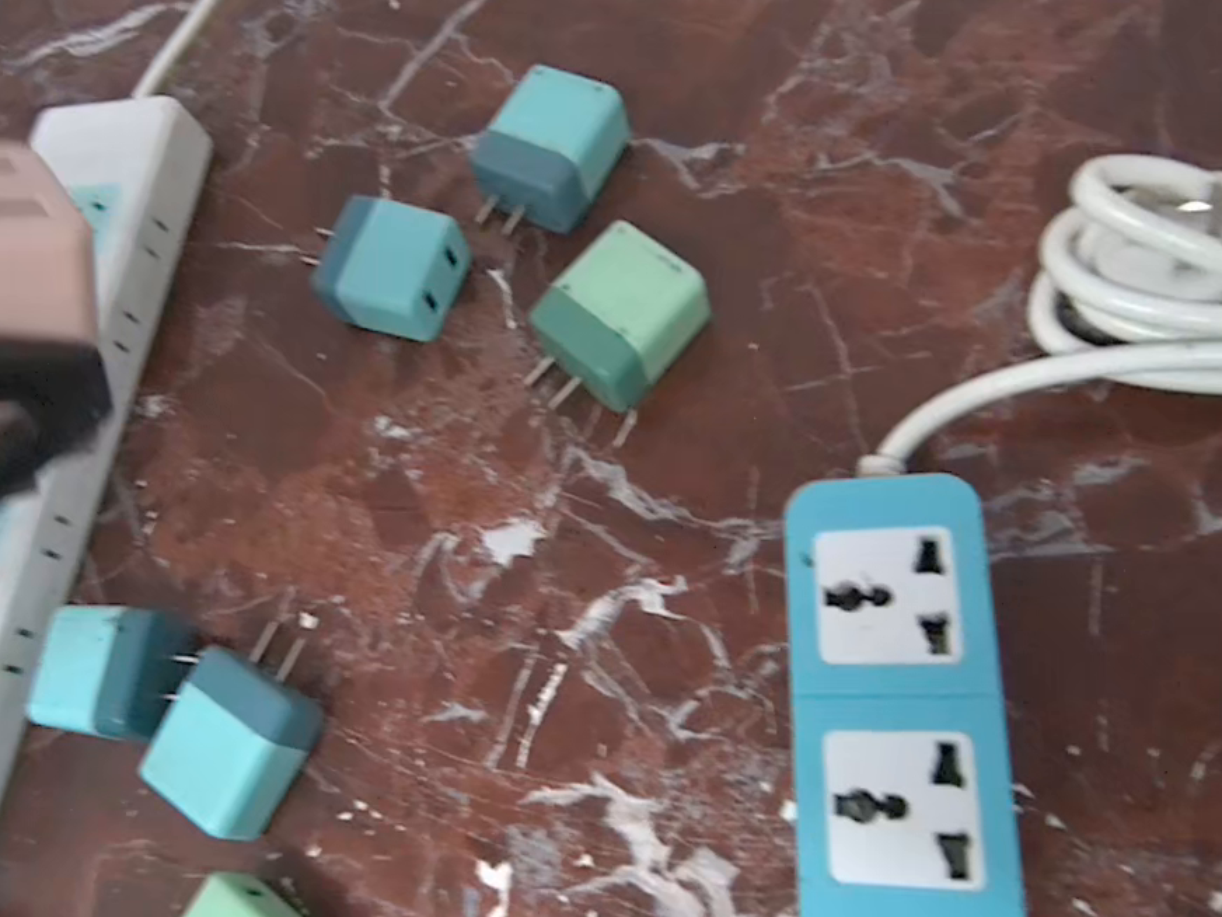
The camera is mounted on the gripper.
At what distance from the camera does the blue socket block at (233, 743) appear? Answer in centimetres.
29.9 centimetres.

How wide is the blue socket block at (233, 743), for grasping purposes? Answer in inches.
1.8 inches.

